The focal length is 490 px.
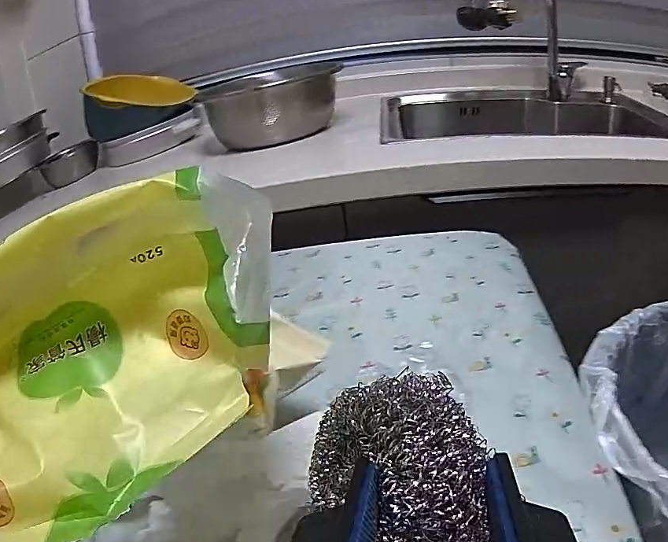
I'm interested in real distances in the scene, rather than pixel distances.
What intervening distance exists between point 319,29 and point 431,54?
0.277m

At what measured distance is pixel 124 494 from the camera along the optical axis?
0.417 ft

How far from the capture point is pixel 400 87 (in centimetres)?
109.5

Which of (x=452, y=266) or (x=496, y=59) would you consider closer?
(x=452, y=266)

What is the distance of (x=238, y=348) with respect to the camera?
165 millimetres

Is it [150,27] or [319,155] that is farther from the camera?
[150,27]

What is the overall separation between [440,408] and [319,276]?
1.349 feet

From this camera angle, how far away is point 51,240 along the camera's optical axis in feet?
0.477

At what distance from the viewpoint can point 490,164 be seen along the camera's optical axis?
0.597 m

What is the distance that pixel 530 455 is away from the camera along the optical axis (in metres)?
0.278

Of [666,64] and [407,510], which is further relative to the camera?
[666,64]

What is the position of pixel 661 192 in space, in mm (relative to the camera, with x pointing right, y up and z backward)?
(465, 135, -593)

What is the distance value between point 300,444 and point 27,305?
0.597ft

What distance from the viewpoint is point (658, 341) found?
1.238 ft

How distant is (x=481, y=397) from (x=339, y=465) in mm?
223

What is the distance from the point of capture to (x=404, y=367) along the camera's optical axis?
1.246 ft

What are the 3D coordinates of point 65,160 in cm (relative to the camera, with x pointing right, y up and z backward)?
(-63.5, 27.6, -100.3)

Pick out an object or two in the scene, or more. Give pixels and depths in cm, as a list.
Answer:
- patterned tabletop (431,296): 45.9 cm
- sink (541,116): 99.6 cm
